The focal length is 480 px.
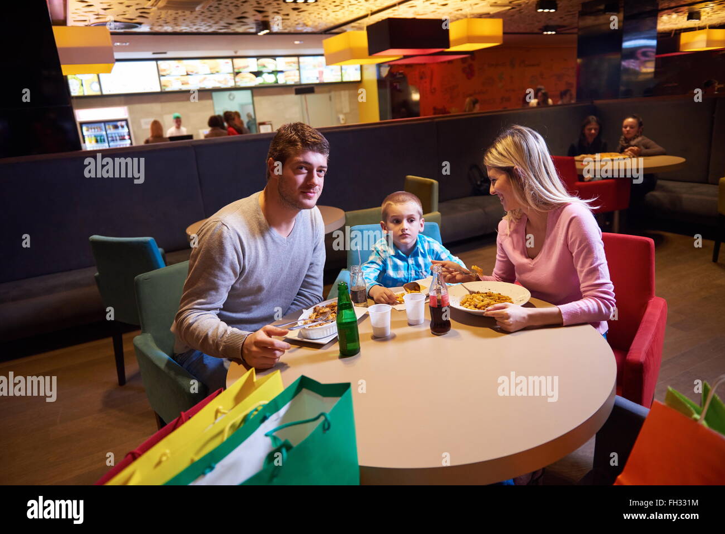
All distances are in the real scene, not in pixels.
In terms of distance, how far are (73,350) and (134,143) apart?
293 inches

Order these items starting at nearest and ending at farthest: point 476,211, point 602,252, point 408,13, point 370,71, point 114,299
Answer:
1. point 602,252
2. point 114,299
3. point 476,211
4. point 408,13
5. point 370,71

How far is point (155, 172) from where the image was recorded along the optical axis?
4.32 m

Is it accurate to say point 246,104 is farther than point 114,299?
Yes

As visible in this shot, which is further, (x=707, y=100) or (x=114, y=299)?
(x=707, y=100)

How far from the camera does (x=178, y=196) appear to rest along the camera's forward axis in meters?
4.45

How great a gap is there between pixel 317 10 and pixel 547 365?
8762 millimetres

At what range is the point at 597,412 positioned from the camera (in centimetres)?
109

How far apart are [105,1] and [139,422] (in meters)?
6.67

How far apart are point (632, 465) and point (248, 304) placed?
1.31 meters

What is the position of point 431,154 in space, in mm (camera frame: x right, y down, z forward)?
(841, -1365, 5789)

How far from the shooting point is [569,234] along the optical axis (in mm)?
1672

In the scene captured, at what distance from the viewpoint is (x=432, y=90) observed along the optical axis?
13.7 meters

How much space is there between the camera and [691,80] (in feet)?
35.0

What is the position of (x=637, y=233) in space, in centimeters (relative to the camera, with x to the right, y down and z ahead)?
(311, -38, 540)

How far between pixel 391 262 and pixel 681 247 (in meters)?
3.95

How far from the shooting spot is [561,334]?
1468mm

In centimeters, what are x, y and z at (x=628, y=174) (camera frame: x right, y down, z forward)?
(255, -89, 458)

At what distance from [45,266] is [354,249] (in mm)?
3050

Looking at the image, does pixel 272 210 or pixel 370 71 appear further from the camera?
pixel 370 71

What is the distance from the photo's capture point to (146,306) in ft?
6.17

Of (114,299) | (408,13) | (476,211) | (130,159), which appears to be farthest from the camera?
(408,13)

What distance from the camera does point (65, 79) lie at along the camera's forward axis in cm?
428
